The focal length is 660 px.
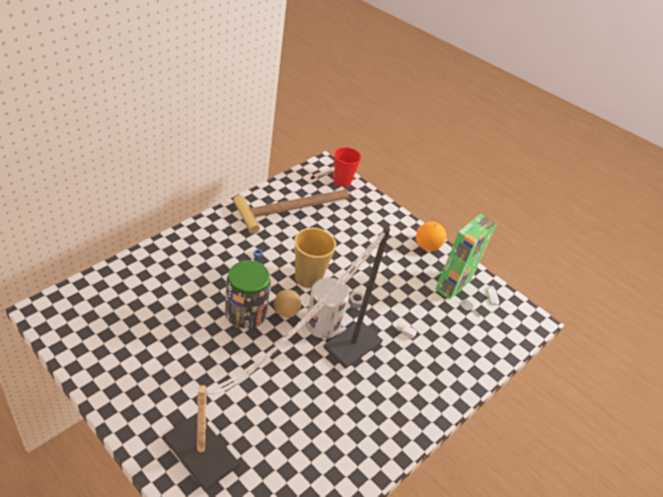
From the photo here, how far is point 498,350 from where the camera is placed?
1.39 meters

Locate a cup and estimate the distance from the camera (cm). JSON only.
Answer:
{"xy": [314, 247], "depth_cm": 143.0}

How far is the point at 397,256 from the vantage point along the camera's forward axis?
1540mm

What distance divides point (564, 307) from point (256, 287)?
1.93m

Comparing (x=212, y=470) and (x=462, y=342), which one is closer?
(x=212, y=470)

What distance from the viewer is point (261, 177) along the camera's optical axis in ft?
6.68

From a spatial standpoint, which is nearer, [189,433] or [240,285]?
[189,433]

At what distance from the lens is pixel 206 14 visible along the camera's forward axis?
4.903 ft

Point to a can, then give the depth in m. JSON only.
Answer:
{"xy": [331, 312], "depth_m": 1.277}

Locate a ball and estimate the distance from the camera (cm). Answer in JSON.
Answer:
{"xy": [287, 303], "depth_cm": 132.5}

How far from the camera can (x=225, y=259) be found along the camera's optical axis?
4.760 ft

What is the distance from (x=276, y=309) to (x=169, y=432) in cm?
33.4

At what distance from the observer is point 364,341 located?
4.373 feet

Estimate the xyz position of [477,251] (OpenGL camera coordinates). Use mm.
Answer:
(304, -7, -1403)

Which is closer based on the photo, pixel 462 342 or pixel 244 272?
pixel 244 272

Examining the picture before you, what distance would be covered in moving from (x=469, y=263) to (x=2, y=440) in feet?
5.15

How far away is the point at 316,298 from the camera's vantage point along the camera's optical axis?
1271 mm

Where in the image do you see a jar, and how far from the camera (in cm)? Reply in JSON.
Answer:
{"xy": [247, 294], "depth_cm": 124.9}

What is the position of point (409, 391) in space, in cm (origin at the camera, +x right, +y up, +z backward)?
(15.1, -27.7, -128.4)

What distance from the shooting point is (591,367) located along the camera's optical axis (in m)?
2.60

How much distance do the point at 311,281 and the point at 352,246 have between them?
0.18m
